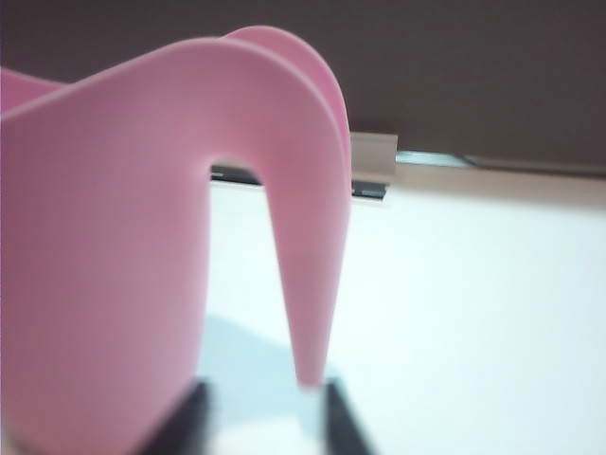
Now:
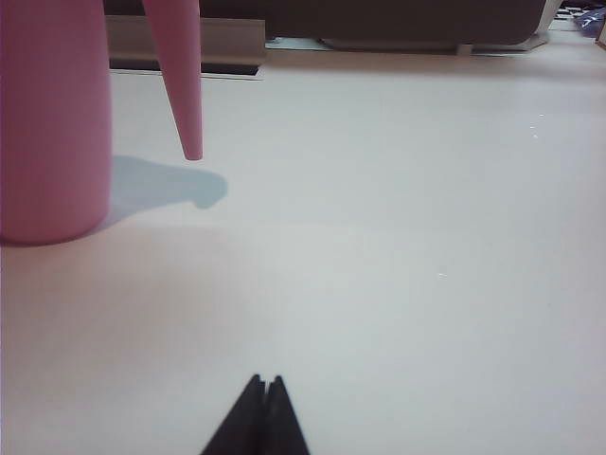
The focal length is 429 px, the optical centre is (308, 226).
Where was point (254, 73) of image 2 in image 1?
[381, 197]
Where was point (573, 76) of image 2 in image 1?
out of view
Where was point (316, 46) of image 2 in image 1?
[455, 163]
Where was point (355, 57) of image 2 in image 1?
[506, 180]
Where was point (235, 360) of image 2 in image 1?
out of view
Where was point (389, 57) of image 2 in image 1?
[552, 183]
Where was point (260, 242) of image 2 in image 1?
out of view
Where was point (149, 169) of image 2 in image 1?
[244, 344]
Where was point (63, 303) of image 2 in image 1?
out of view
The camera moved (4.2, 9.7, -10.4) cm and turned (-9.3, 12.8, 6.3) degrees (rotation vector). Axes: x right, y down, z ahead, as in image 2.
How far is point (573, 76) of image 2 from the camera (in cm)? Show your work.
In image 1: out of view, so can't triangulate
Depth by eye ≈ 64.4 cm
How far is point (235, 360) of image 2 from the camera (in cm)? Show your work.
In image 1: out of view, so can't triangulate
Depth by eye ≈ 24.1 cm
